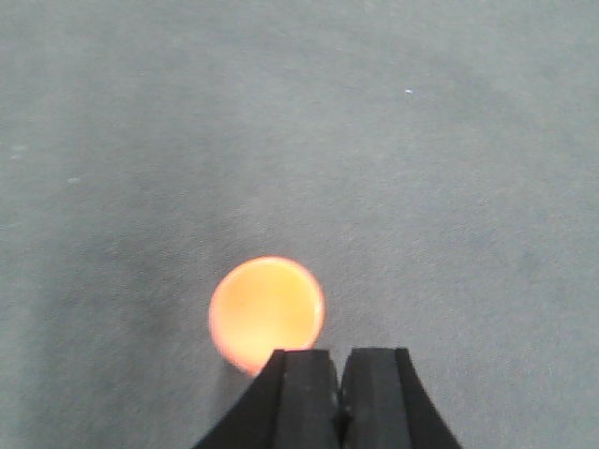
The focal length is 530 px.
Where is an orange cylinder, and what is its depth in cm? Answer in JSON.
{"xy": [266, 311], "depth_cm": 21.6}
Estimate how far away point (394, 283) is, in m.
0.296
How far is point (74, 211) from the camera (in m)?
0.303
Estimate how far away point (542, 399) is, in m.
0.279
